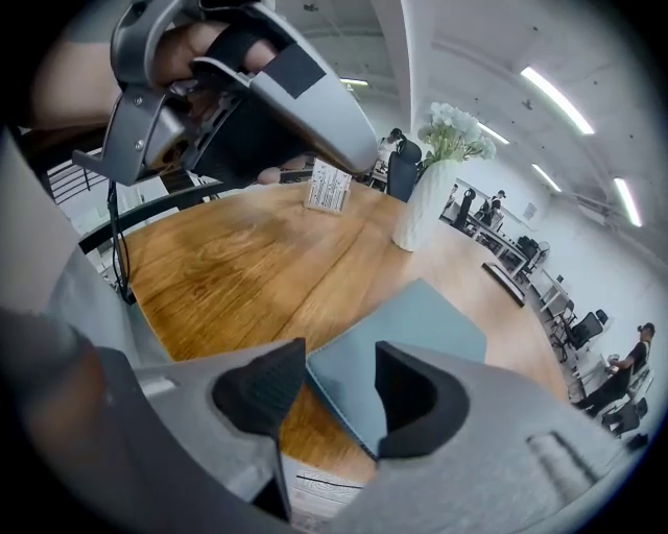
Prompt: I need to know: is point (x=370, y=283) over 400 mm from the camera?
Response: no

Prompt: What distance is point (x=360, y=263) from the camera at in millimeters? Roughly is fine.
Response: 251 mm

Prompt: Guess how far point (x=228, y=275) is from the lens. I need it in millimeters. Roughly is fine.
Response: 160 mm

